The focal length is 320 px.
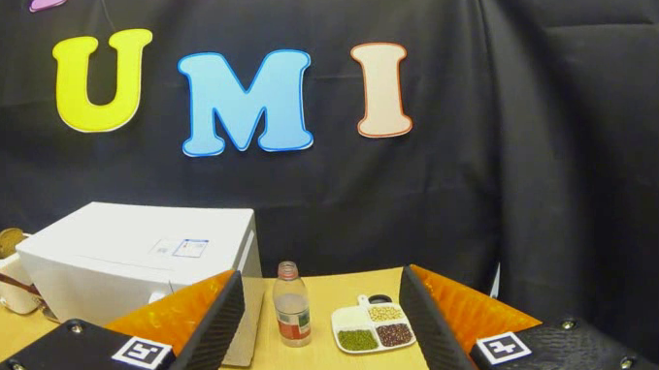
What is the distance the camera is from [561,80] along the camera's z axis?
552 millimetres

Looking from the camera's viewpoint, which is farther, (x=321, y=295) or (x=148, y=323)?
(x=321, y=295)

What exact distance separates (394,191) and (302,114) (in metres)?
0.36

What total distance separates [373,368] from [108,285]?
1.492ft

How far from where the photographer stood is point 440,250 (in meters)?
0.96

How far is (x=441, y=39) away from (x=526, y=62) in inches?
11.10

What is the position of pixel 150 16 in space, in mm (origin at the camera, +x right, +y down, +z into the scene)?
(-484, -497, 615)

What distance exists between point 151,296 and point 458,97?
0.92 metres

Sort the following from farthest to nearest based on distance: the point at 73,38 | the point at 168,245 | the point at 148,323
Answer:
1. the point at 73,38
2. the point at 168,245
3. the point at 148,323

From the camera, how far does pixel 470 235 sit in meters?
0.92

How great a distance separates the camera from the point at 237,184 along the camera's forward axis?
797 millimetres

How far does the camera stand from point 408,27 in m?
0.78

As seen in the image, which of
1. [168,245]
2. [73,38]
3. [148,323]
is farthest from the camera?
[73,38]

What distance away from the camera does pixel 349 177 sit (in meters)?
0.85

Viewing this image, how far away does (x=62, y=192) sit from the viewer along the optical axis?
67.7cm

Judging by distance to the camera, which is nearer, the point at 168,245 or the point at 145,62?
the point at 168,245

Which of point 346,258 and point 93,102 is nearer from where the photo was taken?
point 93,102

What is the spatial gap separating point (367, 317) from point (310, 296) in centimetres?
15.5

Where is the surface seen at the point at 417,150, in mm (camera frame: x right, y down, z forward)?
(257, -109, 871)

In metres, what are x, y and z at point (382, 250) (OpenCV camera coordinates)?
(0.163, 0.231, 0.928)

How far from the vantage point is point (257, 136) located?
0.78 meters

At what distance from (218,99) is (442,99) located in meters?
0.63

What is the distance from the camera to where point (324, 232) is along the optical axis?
879 mm
